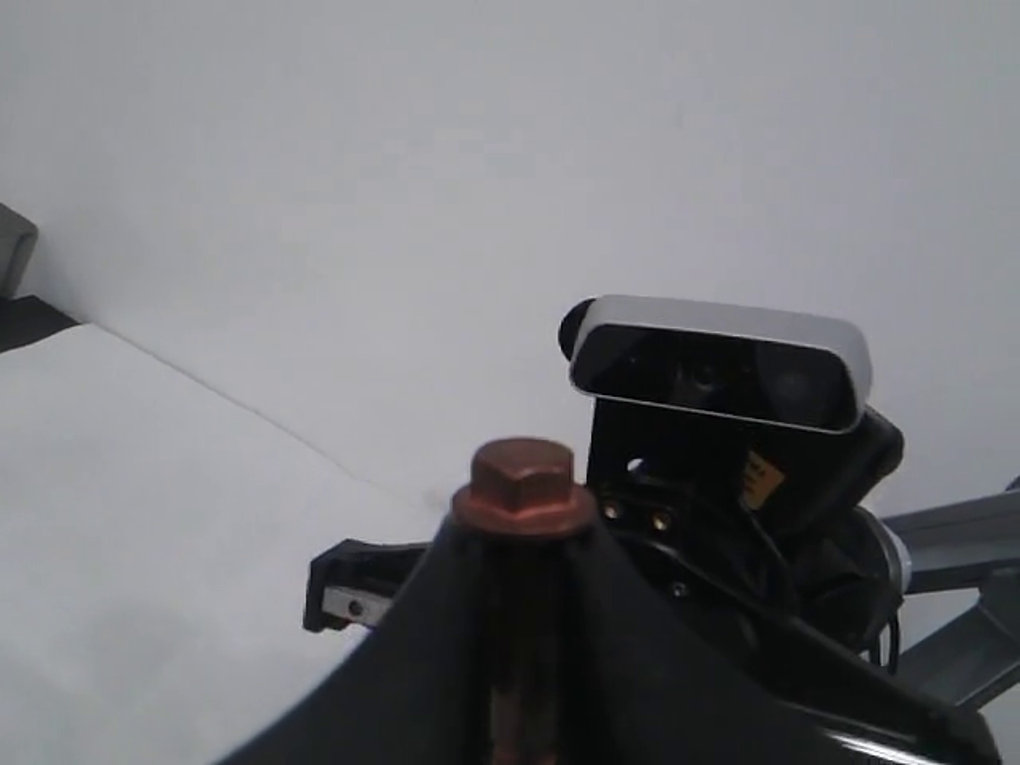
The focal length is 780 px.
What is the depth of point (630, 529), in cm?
22.1
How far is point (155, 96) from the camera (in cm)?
75.7
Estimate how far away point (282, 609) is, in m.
0.63
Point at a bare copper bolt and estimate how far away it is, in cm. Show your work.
Pixel: (521, 493)
Opposite edges: (522, 535), (525, 439)
Span in the image = √((525 − 522)² + (535 − 439)²) = 96 px
Real span ≈ 1.3 cm
Distance = focal length × real span ÷ span in the image = 780 × 1.3 ÷ 96 = 10.6 cm
